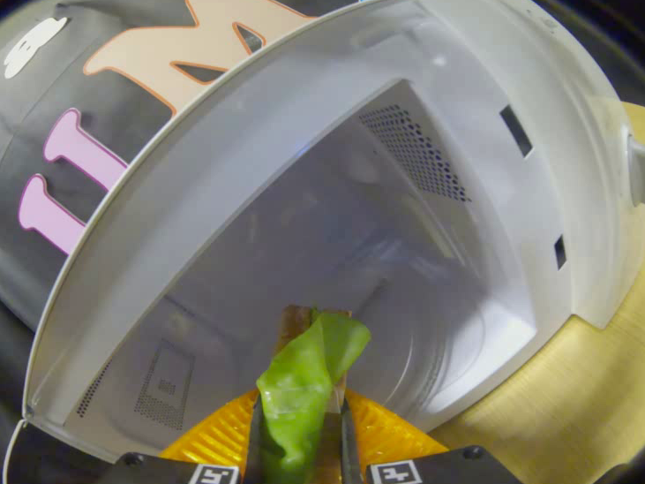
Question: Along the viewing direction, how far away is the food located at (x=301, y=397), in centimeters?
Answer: Roughly 9 cm.

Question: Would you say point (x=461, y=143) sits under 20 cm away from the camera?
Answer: Yep.

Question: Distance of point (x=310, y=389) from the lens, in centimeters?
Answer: Roughly 9 cm.

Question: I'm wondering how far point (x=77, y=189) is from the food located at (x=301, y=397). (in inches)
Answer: Roughly 21 in.

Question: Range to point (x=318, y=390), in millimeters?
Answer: Roughly 91 mm.

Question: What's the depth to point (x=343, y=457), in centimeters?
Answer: Roughly 6 cm.

